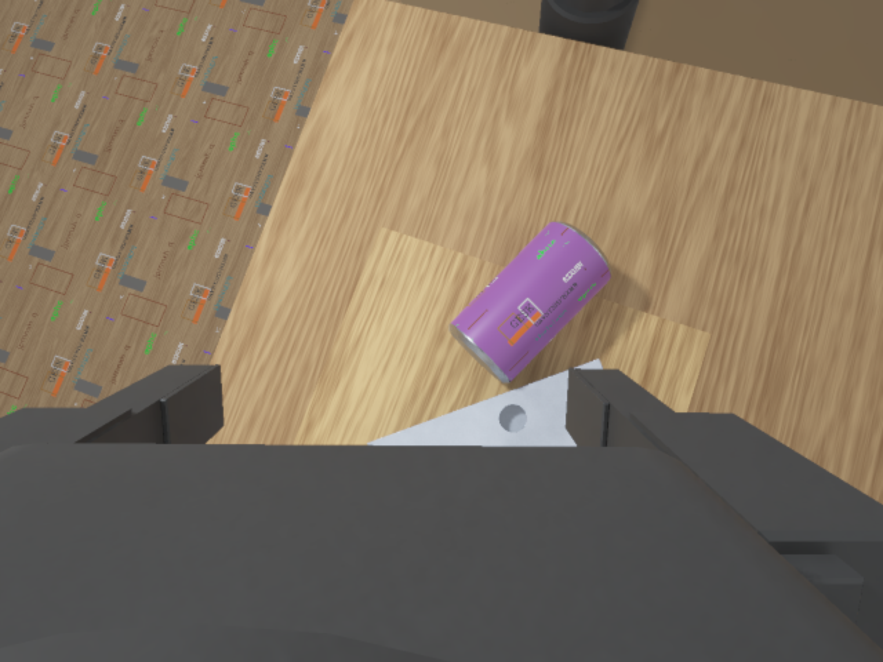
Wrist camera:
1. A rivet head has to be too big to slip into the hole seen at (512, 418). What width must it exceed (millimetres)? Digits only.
22
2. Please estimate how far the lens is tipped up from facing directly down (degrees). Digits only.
12
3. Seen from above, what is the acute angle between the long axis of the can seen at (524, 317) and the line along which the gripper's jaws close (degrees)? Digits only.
45
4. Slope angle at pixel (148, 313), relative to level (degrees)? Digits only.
0
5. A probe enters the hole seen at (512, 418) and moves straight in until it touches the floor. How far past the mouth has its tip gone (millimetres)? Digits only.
13
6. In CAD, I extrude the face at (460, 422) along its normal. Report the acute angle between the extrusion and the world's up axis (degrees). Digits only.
0
